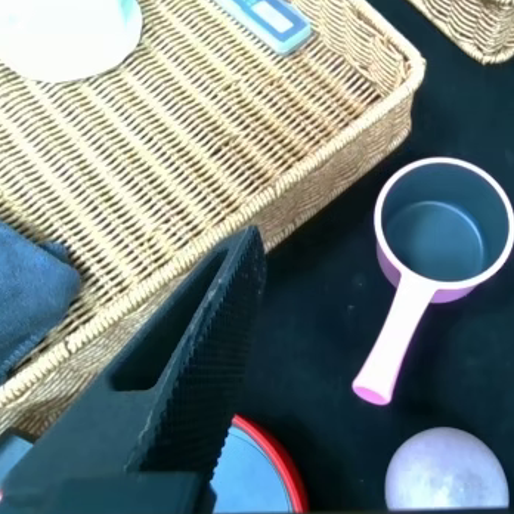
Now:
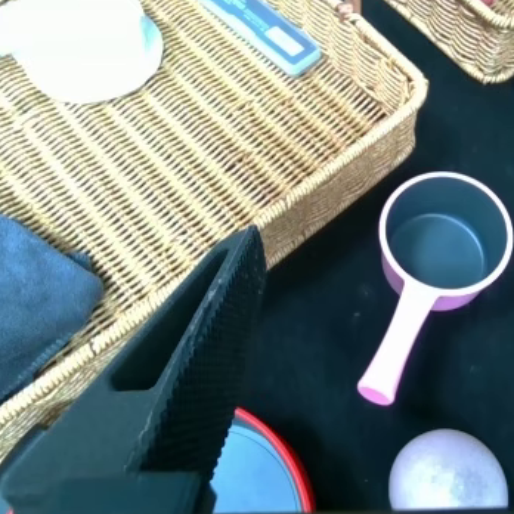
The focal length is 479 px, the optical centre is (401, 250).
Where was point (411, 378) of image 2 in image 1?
[408, 375]
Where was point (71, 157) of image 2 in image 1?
[44, 140]
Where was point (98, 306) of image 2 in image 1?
[75, 300]
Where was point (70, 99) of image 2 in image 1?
[42, 78]
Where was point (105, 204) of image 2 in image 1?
[82, 191]
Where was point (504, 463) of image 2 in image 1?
[504, 462]
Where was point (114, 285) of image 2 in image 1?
[93, 277]
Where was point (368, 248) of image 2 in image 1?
[362, 238]
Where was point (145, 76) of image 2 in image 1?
[124, 53]
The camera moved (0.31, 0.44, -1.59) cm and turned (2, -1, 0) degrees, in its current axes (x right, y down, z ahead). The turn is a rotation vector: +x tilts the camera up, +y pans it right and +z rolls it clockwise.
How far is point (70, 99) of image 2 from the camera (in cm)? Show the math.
Same point in image 1: (42, 78)
Lens distortion: too large to triangulate
Depth by eye ≈ 36.2 cm
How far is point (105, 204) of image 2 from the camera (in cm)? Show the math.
Same point in image 1: (82, 191)
Lens distortion: small
Corrected for the turn = (82, 191) rotated by (-2, 1, 0) degrees = (95, 208)
Parallax in x = 95 - 105 = -10 px
Pixels from centre = 95 - 401 = -306 px
Depth = (focal length * move right - pixels from centre * move ahead) / parallax = (479 * 0.31 - (-306) * (-1.59)) / (-10) = (148.49 - 486.54) / (-10) = -338.05 / (-10) = 33.8 cm
